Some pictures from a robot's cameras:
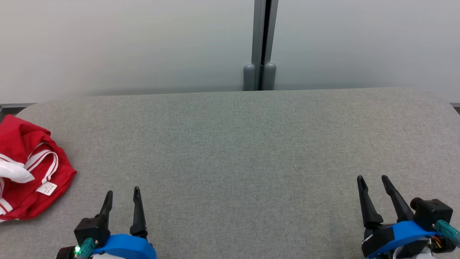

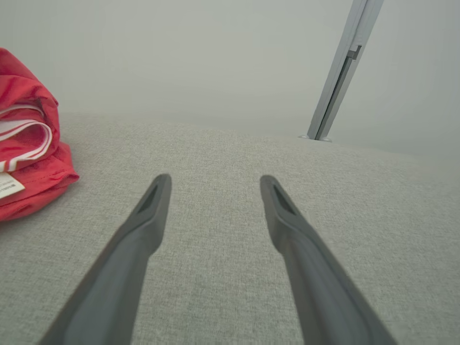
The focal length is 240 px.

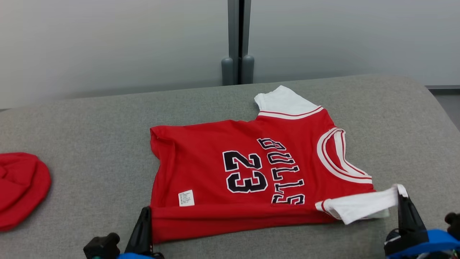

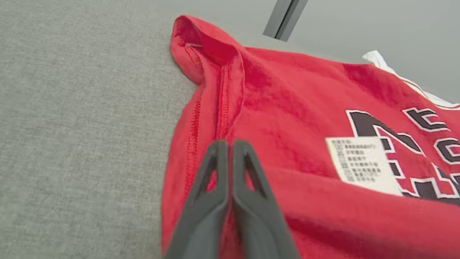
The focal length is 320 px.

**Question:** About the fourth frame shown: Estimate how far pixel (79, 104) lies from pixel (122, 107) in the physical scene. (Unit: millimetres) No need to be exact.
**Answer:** Approximately 25 mm.

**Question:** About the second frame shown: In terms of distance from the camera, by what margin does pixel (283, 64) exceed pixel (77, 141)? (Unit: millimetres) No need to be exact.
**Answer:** Approximately 290 mm.

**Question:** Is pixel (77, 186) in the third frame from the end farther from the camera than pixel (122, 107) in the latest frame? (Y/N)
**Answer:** Y.

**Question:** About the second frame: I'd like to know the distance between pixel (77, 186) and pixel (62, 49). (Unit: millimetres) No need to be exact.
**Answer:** Approximately 612 mm.

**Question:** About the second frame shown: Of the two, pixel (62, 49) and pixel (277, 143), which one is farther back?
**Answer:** Pixel (62, 49).

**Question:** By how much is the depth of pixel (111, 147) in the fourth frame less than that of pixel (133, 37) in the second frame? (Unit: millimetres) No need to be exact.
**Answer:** 414 mm.

